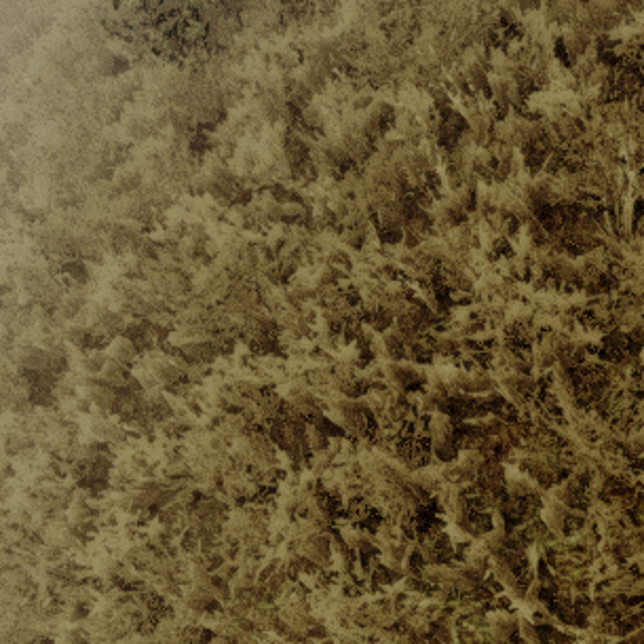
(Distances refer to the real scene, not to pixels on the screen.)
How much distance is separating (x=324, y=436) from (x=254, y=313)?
0.97 metres

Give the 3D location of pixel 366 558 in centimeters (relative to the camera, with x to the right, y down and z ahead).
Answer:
(24, 130, 369)

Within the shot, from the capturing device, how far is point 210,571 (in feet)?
13.5

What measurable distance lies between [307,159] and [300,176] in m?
0.25

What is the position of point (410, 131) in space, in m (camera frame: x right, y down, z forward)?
(0.59, -1.28, 4.63)

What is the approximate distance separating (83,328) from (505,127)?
3682mm

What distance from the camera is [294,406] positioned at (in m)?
4.28

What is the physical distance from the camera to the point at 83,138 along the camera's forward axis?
6.39 meters

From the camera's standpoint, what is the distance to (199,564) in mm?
4055

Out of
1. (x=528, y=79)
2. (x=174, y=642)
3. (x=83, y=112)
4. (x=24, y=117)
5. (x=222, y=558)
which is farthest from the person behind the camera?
(x=24, y=117)

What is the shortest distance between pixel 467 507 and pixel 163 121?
4563 mm

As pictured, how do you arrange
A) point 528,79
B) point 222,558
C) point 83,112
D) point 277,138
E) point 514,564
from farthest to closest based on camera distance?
point 83,112 > point 277,138 > point 528,79 > point 222,558 > point 514,564

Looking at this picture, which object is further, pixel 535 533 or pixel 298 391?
pixel 298 391

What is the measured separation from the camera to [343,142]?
4.93m

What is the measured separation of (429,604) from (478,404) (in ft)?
3.60

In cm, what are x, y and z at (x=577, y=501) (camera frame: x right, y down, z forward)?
(122, 87, 328)

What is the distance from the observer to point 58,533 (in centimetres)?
441

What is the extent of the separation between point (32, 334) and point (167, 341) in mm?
1233

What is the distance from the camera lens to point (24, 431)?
5182 mm

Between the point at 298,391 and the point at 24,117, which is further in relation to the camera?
the point at 24,117

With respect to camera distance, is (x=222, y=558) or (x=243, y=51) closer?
(x=222, y=558)

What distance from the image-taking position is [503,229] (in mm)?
3909

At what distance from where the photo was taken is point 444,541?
353 cm
